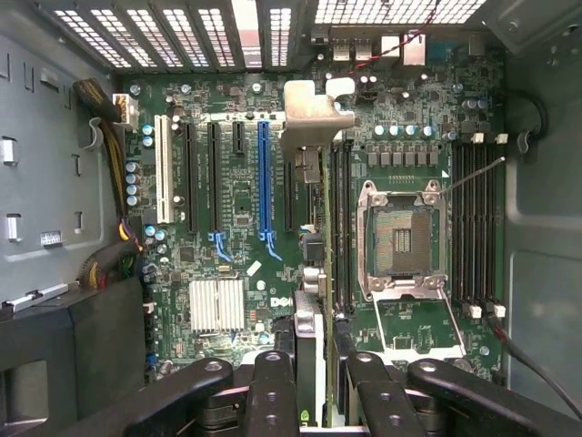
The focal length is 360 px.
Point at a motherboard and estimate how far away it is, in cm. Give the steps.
Location: (229, 214)
Edge pixels: (134, 216), (502, 210)
Apparent size = √((502 − 134)² + (216 − 210)²) = 368 px
Actual size ≈ 31.2 cm
Distance = focal length × actual size / apparent size = 360 × 31.2 / 368 = 30.5 cm
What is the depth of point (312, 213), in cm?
29.9
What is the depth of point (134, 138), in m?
0.29
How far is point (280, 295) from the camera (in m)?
0.30
